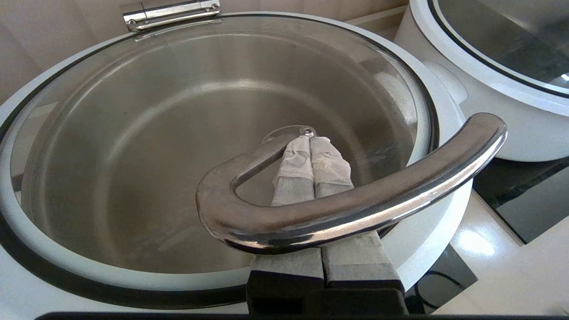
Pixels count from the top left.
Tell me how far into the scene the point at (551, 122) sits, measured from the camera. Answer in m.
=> 0.333
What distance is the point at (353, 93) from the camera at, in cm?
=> 26.5
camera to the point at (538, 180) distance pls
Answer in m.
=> 0.404
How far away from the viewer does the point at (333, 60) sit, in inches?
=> 11.1
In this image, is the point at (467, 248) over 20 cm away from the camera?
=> Yes.
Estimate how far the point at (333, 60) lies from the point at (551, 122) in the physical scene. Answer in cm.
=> 27.0
